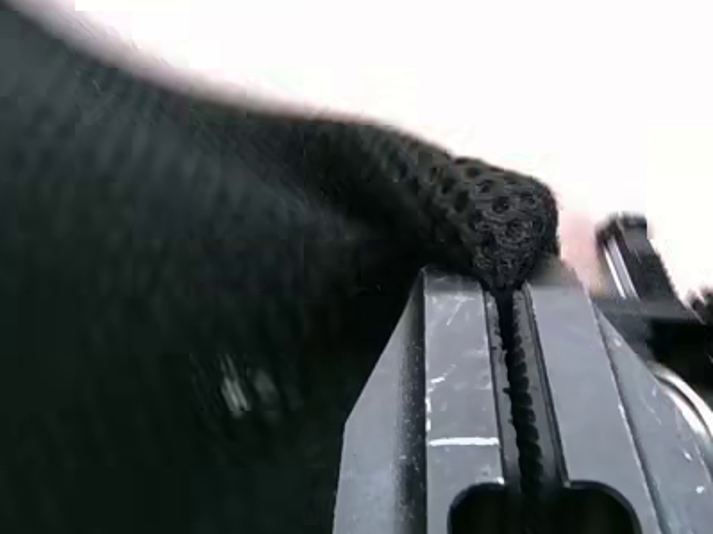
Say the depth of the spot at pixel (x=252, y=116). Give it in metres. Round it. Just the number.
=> 0.10
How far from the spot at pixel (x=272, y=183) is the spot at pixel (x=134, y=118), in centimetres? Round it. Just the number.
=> 2
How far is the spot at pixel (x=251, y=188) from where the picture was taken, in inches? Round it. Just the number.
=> 4
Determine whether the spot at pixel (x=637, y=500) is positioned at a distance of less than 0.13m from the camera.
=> yes
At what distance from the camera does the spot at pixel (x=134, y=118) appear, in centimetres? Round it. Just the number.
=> 10
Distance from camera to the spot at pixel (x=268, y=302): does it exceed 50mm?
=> yes
